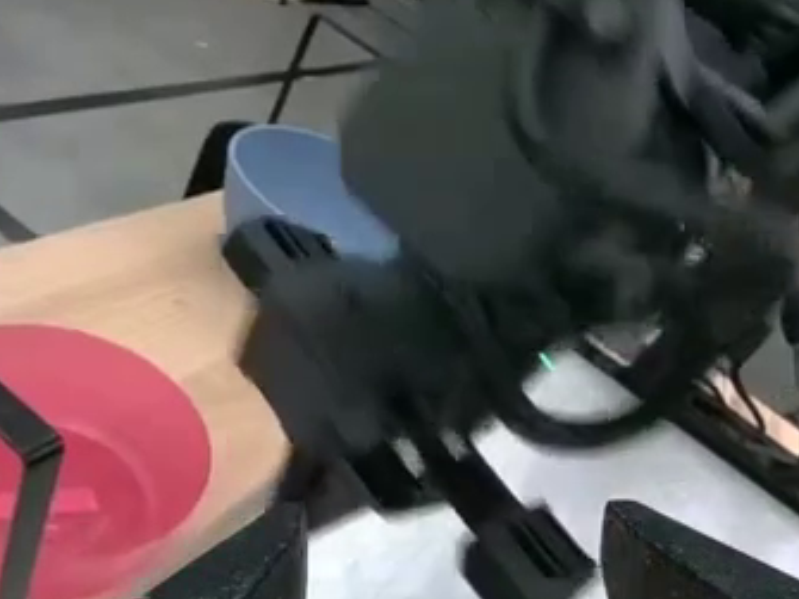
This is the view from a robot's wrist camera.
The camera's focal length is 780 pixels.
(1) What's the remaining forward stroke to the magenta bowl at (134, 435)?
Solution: 0.213 m
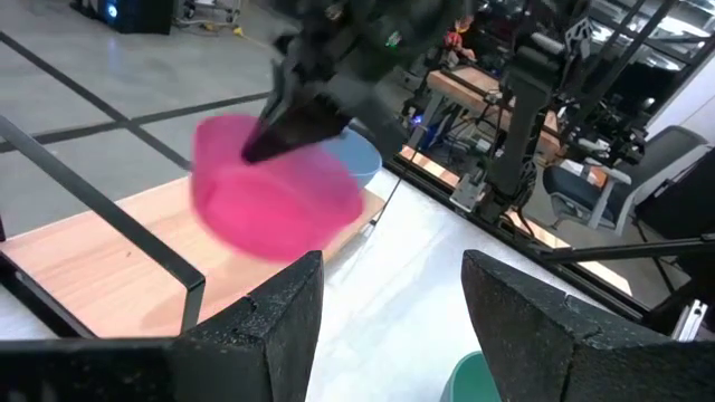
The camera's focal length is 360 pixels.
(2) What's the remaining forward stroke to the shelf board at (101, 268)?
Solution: 0.169 m
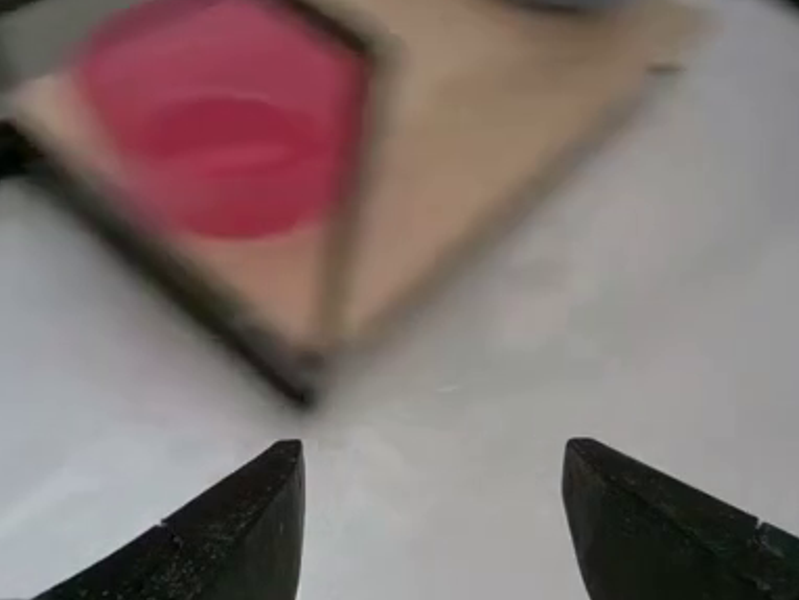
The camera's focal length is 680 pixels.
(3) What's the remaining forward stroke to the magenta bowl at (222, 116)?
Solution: 0.241 m
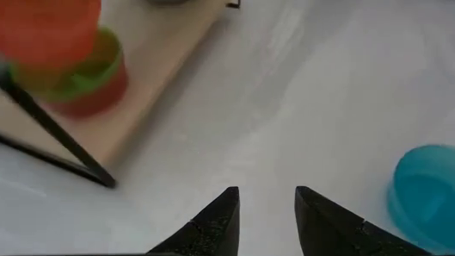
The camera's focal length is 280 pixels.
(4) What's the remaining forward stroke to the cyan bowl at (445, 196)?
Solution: 0.195 m
